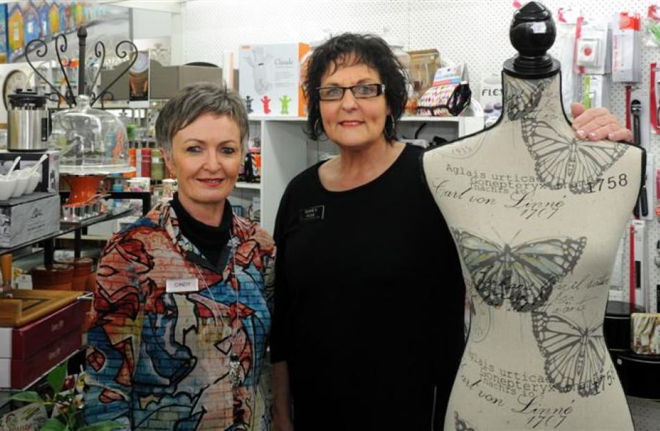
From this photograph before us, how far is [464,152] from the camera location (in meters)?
1.55

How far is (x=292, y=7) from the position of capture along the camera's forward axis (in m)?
5.12

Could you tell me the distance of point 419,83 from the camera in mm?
3928

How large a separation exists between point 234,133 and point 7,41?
5.31m

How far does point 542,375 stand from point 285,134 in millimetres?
3323

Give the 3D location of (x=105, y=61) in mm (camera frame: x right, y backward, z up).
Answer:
(-1813, -5453, 1244)

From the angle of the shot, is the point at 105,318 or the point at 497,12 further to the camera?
the point at 497,12

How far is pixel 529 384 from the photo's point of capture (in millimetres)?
1399

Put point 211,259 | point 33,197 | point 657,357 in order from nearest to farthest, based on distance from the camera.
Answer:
point 211,259 → point 33,197 → point 657,357

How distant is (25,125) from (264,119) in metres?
2.32

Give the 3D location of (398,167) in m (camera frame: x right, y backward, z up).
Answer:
(0.19, -1.91, 0.14)

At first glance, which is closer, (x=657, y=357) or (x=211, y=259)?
(x=211, y=259)

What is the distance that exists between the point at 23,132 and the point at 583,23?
2.87m

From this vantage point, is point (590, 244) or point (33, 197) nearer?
point (590, 244)

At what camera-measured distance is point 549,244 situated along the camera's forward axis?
140 cm

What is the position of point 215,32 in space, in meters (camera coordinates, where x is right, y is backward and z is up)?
(-0.94, -5.57, 1.50)

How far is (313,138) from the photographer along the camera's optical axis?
2.16 metres

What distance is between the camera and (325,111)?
1897 millimetres

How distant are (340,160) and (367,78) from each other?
0.83 ft

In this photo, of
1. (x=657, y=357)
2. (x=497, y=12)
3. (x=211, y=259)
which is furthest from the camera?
(x=497, y=12)

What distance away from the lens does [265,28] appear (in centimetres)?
532

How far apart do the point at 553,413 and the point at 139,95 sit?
404 cm

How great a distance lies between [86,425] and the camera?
154 centimetres
